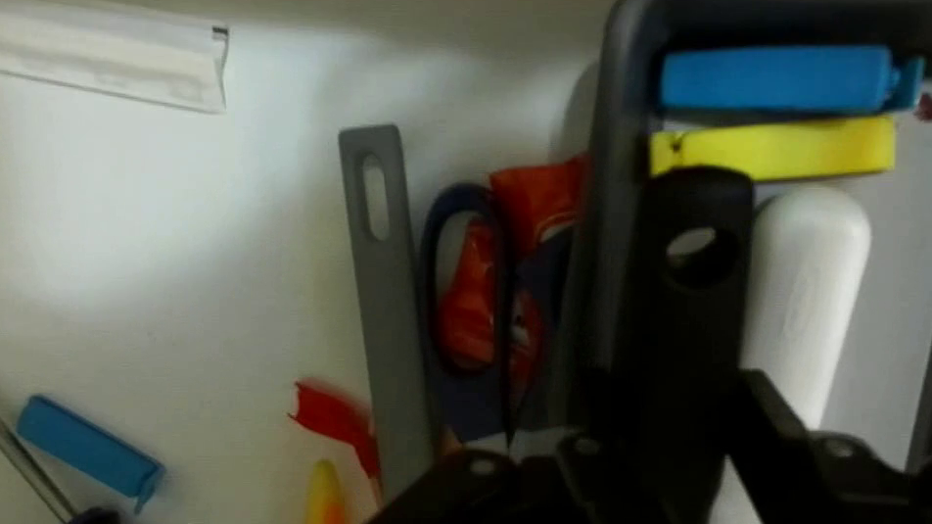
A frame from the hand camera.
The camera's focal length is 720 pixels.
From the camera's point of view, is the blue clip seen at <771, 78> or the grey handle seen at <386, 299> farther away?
grey handle
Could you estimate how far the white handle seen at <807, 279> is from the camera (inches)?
7.3
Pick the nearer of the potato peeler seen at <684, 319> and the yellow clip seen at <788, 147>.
potato peeler
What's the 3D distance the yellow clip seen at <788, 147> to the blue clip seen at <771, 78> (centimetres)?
2.1
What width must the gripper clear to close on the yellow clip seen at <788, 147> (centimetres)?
1.5
